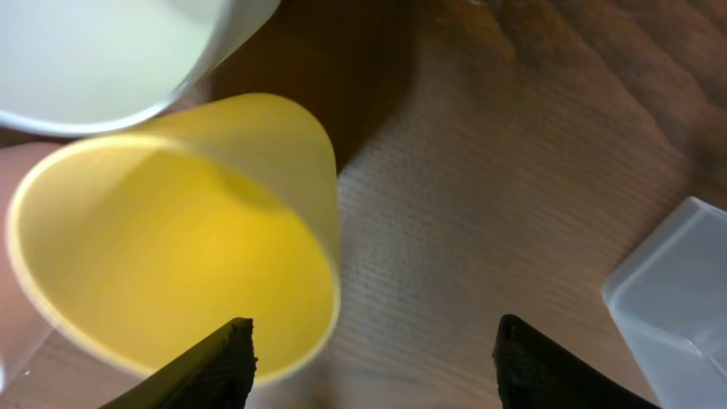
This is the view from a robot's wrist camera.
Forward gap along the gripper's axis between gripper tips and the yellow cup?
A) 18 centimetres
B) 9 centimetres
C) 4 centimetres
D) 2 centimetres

C

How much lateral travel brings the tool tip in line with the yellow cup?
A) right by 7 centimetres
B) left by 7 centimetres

B

